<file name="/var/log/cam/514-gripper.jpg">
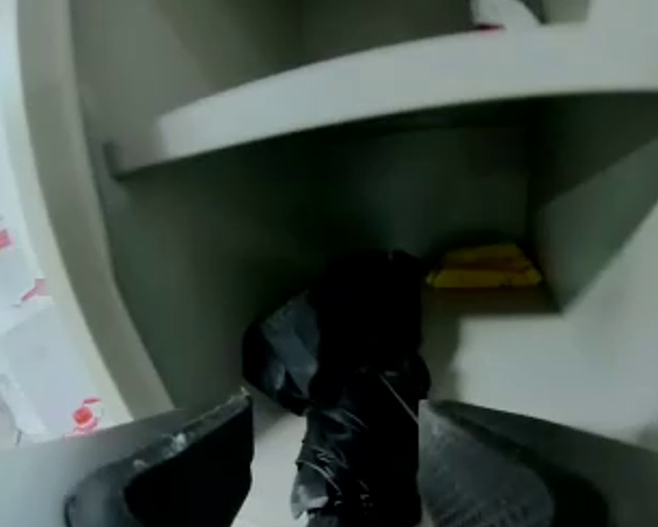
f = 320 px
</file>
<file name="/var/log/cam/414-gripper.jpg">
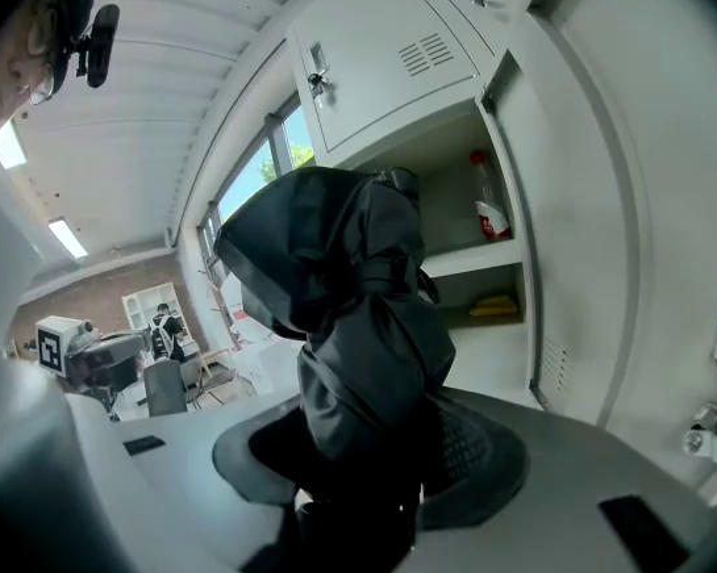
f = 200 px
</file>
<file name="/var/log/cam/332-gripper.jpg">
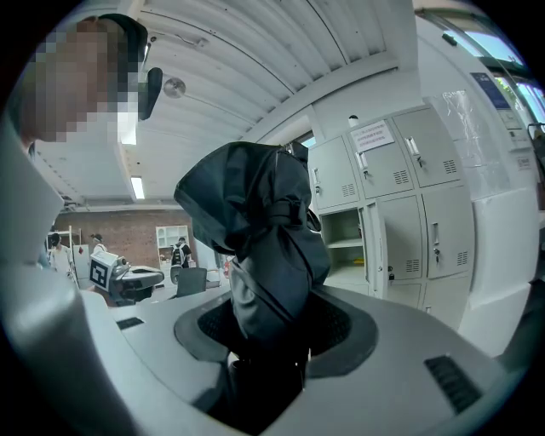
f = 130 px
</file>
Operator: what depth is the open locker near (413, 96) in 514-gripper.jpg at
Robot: 9.9 centimetres
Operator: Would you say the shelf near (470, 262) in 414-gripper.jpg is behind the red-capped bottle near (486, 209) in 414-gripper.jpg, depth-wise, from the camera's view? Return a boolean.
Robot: False
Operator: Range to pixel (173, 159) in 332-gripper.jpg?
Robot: 211.9 centimetres
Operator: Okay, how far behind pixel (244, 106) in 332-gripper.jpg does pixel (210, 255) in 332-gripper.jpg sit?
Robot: 224.5 centimetres
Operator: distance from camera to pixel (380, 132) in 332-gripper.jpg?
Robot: 53.5 centimetres
